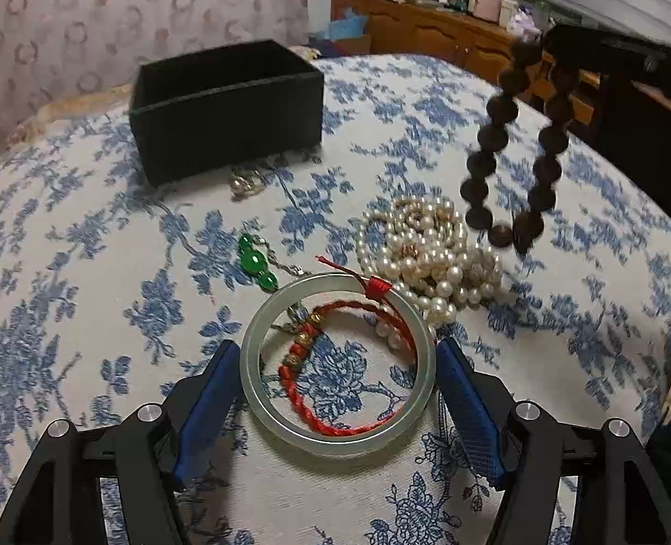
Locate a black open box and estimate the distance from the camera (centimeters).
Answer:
(229, 107), 18.4 centimeters

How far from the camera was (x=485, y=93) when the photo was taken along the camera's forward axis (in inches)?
13.83

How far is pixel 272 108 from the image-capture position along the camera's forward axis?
7.81 inches

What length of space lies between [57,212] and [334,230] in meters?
0.20

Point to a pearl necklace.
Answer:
(429, 256)

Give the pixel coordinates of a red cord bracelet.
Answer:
[340,425]

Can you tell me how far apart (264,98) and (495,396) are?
200 millimetres

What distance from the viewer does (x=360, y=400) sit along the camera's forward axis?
126 millimetres

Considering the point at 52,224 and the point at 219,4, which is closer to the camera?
the point at 52,224

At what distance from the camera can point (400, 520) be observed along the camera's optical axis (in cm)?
9.6

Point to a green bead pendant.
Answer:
(257, 262)

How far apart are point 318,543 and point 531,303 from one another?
0.15 m

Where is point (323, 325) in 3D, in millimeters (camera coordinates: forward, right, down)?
(146, -5, 23)

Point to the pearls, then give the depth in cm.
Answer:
(512, 157), 25.2 cm

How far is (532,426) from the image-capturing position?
6.6cm

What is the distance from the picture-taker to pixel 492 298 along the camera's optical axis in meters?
0.16

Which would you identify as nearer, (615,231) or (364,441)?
(364,441)

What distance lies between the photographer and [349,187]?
20.8cm

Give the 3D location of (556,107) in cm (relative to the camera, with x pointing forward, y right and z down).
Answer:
(10.2, 8.7, -6.4)

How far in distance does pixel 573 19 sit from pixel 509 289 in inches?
71.79

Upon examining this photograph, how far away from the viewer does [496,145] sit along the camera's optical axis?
12.6cm

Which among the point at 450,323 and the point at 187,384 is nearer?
the point at 187,384
